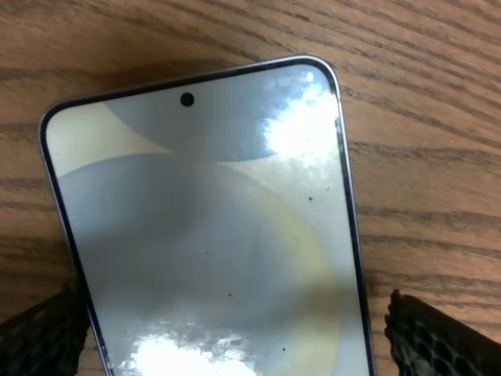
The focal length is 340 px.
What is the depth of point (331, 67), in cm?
9.4
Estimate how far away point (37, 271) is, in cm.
9.5
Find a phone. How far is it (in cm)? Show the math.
Pixel: (198, 167)
Endpoints: (71, 251), (354, 213)
Size in pixels = √((354 − 71)² + (251 − 213)²) = 286 px
Actual size ≈ 8.2 cm
Distance = focal length × actual size ÷ size in pixels = 340 × 8.2 ÷ 286 = 9.7 cm
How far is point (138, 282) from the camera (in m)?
0.098
